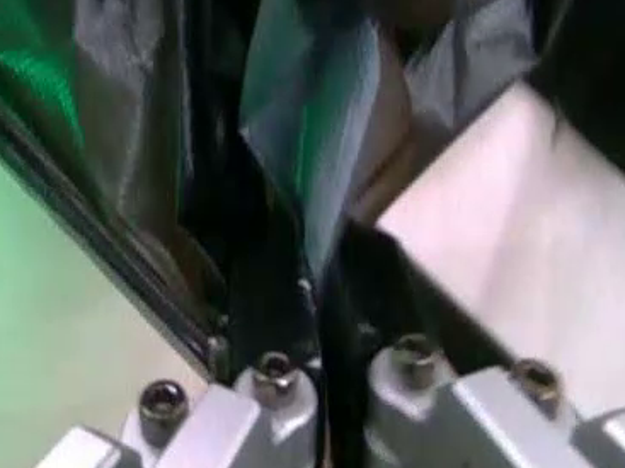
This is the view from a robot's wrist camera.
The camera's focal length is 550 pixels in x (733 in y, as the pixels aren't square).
What distance is the point at (290, 172) from the camera at? In mm, please. No need to be exact.
The depth is 118 millimeters.
I'd like the distance from the camera to the point at (460, 174). In mm, please. No need to be exact.
The point at (460, 174) sits about 524 millimeters away.
What is the distance between the point at (590, 404) and the point at (469, 152), measured point to point? In mm, please. No need to be exact.
It comes to 197 millimeters.
What is the distance between the camera and the point at (469, 152)? In mm, please. No need to be exact.
516 millimeters or so.
Need depth of the point at (579, 256) from the camera. In mm, please. No need to be exact.
Depth: 495 millimeters.
Is the point at (593, 99) or the point at (571, 286) the nearer one?
The point at (593, 99) is in front.
